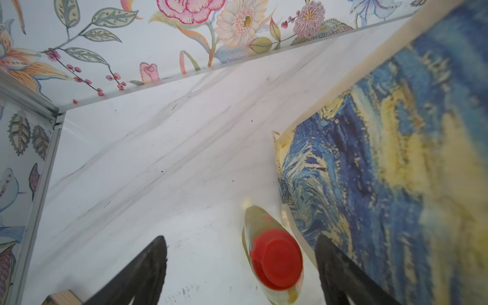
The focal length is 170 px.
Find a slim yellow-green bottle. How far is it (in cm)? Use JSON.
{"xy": [272, 248], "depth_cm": 9.2}
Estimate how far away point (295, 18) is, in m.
0.443
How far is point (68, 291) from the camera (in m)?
0.260
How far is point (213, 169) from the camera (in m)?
0.333
